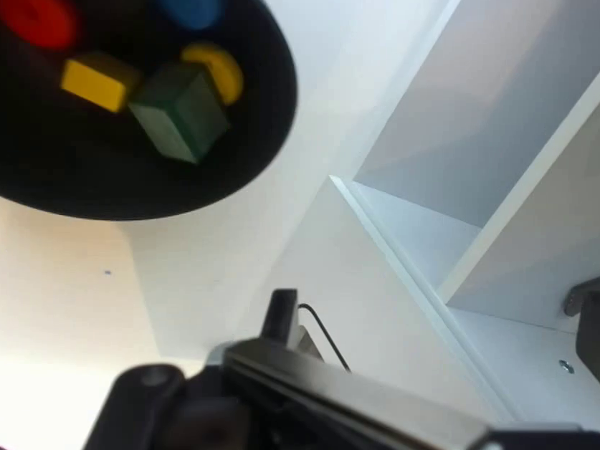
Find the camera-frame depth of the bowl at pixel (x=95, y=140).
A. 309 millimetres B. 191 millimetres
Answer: A.
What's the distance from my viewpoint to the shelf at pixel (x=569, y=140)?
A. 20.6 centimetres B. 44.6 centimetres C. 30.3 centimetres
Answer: A.
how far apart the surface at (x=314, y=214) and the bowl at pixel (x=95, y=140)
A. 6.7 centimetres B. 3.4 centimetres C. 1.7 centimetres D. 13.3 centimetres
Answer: D.
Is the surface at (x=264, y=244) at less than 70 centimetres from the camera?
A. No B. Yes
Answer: B.
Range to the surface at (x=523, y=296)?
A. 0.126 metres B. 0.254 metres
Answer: B.
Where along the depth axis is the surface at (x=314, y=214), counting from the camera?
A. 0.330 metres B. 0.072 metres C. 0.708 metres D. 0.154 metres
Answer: A.
